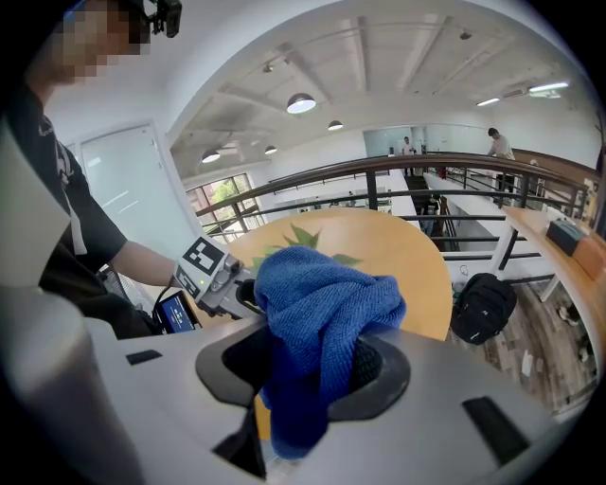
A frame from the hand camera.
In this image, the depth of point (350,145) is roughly 5.26 meters.
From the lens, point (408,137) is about 4.40 meters away.
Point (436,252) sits 0.35 meters from the camera.
